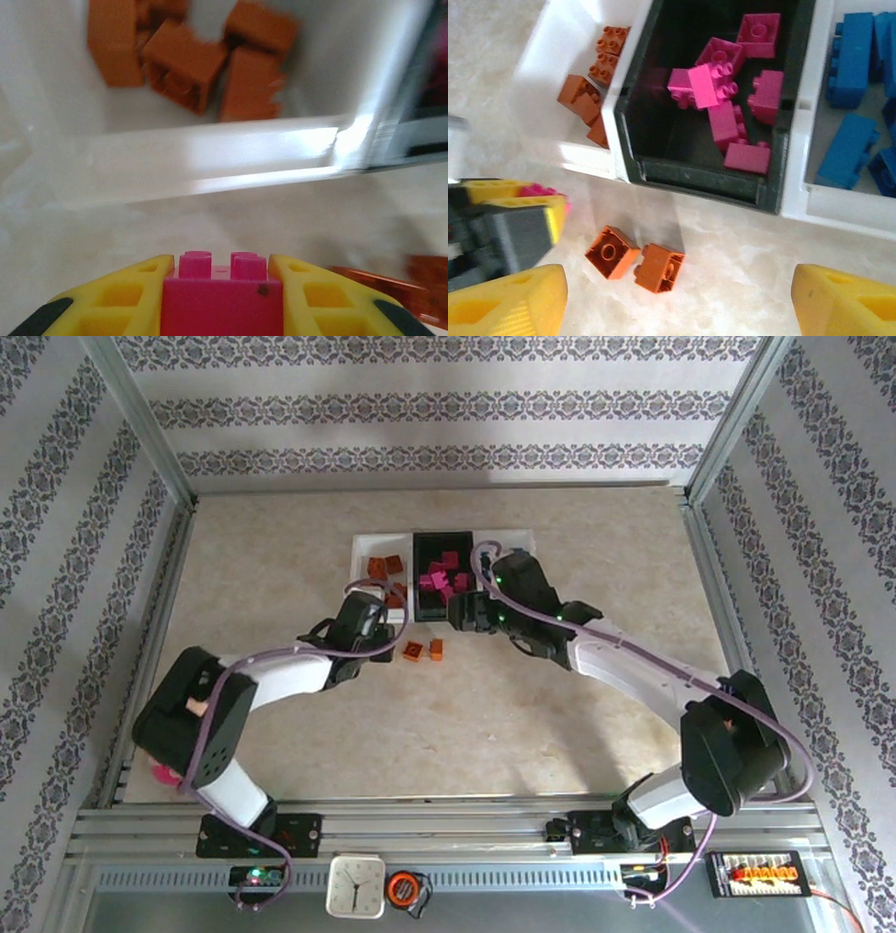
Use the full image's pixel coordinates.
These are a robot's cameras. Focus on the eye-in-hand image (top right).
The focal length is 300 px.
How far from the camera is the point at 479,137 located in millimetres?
389

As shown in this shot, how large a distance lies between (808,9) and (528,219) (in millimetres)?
231

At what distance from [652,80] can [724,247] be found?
0.470 ft

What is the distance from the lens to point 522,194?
0.850ft

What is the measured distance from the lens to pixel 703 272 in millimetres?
237

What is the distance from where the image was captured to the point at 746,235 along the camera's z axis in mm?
233

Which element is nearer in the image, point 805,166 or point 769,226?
point 805,166

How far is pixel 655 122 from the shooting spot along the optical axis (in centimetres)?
25.1

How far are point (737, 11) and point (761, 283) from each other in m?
0.228

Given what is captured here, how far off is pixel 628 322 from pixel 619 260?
0.051 m

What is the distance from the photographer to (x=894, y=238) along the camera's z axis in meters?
0.172

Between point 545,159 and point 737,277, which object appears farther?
point 545,159

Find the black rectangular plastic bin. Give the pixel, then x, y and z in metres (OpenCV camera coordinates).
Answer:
[700, 185], at (0.021, 0.013, 0.222)

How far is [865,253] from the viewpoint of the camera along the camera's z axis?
20.1 centimetres

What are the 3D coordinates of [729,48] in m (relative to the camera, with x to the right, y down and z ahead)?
(0.050, -0.105, 0.261)

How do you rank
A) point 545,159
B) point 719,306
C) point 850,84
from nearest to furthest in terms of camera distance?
point 850,84 → point 719,306 → point 545,159

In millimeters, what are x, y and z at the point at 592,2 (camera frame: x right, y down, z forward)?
(-82, -170, 308)

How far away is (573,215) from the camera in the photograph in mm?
298
